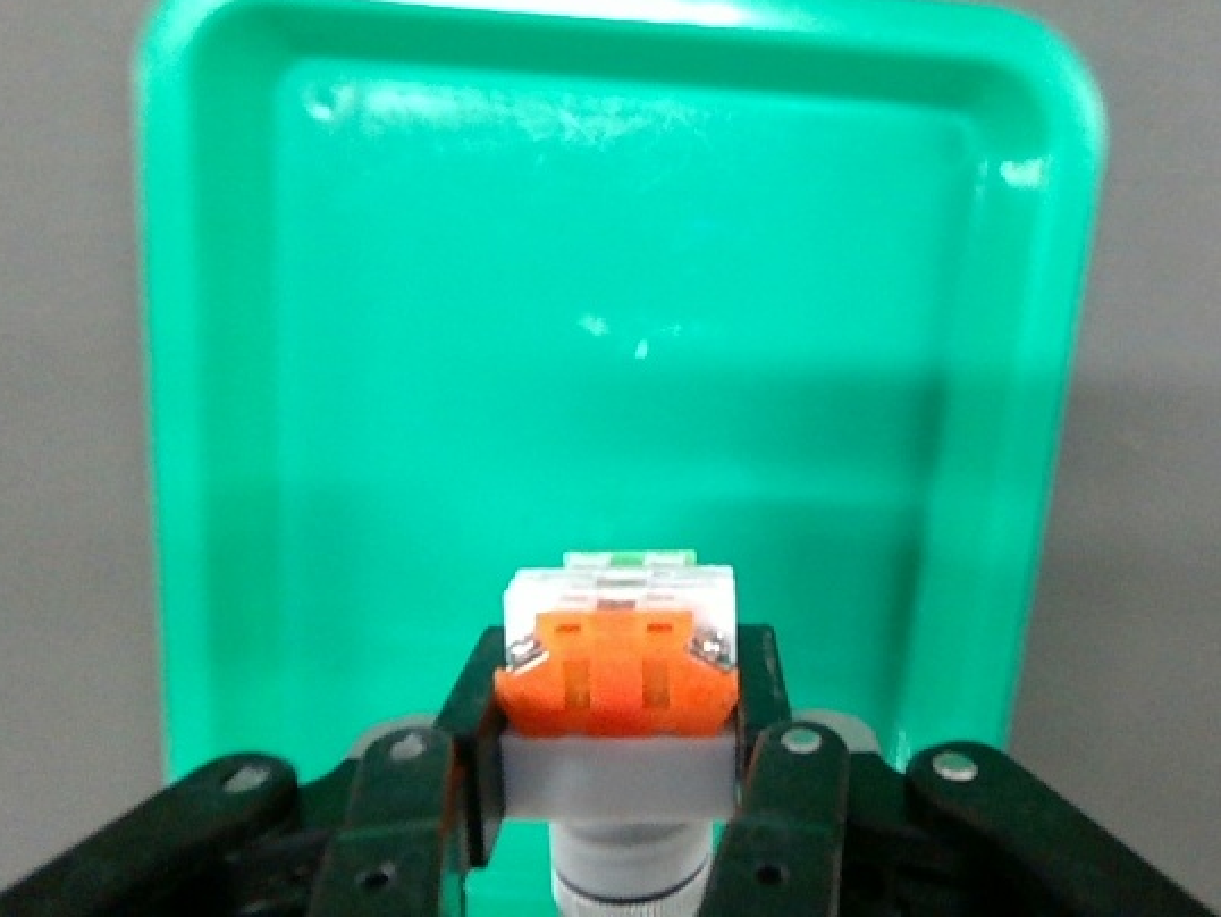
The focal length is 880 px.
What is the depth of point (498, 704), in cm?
13.6
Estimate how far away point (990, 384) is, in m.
0.258
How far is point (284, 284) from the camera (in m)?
0.277
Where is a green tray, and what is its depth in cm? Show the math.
Location: (539, 264)
Endpoints: (153, 363), (1067, 363)
Size in the image = 1067 − 153 = 914 px
True size ≈ 26.4 cm
Depth = focal length × true size ÷ size in the image = 880 × 26.4 ÷ 914 = 25.4 cm
